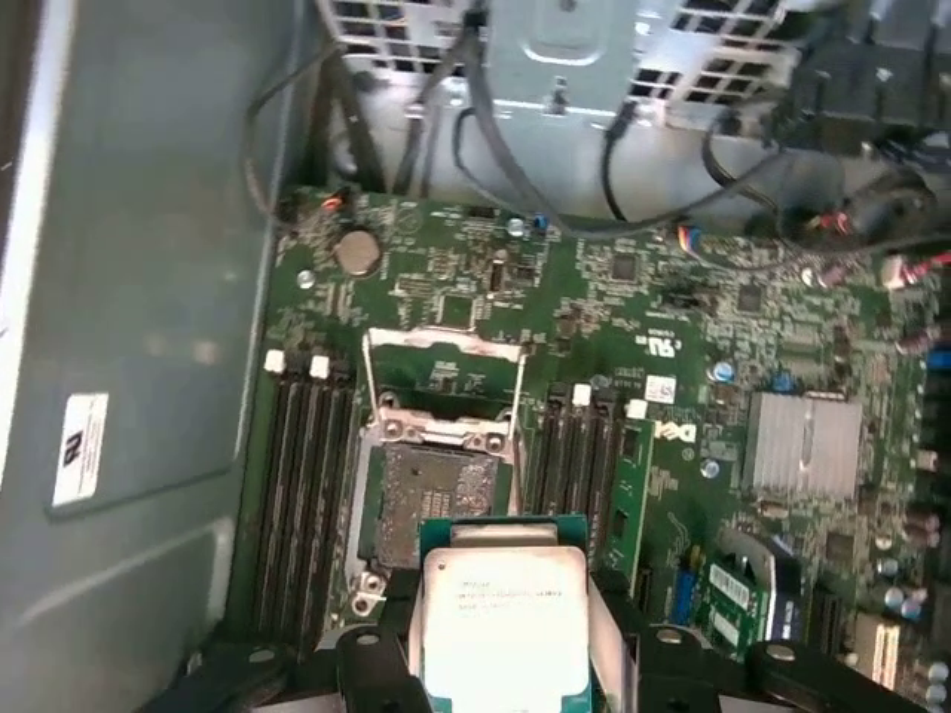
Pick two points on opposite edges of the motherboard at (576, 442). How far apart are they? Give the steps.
Physical size ≈ 30.4 cm
Edges: (253, 414), (921, 472)
Size in the image = √((921 - 253)² + (472 - 414)²) = 671 px
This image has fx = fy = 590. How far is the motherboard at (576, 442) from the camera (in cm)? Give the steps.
Distance from the camera = focal length · physical size / size in the image = 590 · 30.4 / 671 = 26.7 cm
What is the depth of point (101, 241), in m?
0.16
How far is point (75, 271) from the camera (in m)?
0.15
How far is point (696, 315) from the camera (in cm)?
26.8
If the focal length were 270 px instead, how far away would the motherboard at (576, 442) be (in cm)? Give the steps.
Distance from the camera = focal length · physical size / size in the image = 270 · 30.4 / 671 = 12.2 cm
